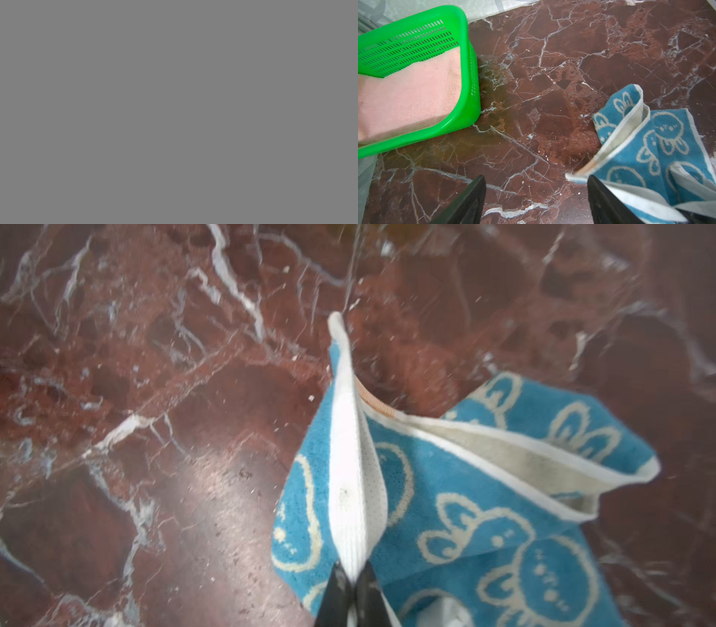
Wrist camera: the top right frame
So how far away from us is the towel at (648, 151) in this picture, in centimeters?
~18.9 centimeters

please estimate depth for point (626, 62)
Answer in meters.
~0.267 meters

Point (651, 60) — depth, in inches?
~10.2 inches

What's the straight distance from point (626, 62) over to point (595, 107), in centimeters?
~11.9 centimeters

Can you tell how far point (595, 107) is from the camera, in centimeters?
~24.9 centimeters

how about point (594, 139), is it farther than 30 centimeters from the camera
no

